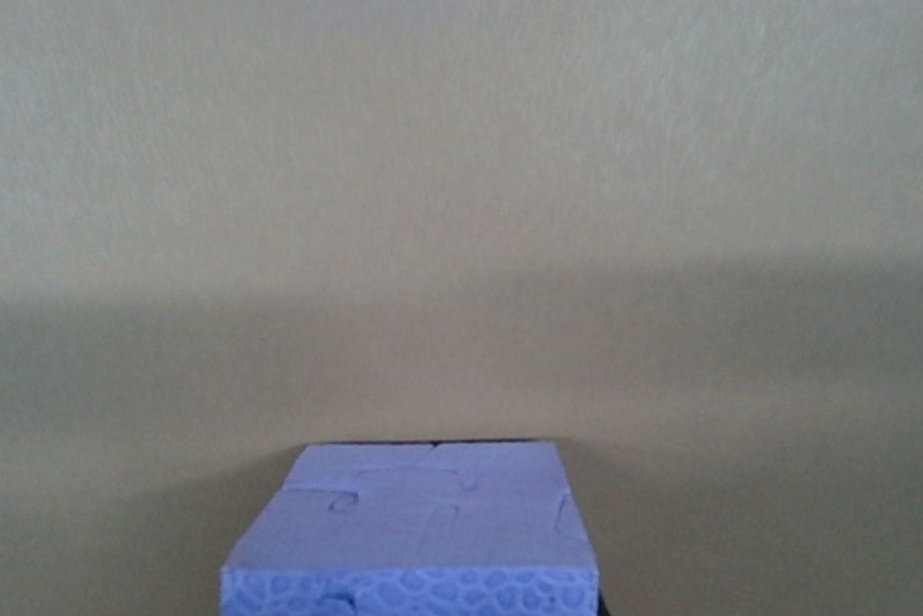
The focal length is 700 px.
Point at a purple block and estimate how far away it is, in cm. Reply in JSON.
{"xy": [413, 589], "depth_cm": 10.5}
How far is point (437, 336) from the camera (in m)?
0.17
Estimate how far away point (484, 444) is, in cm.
17.0
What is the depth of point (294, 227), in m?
0.16
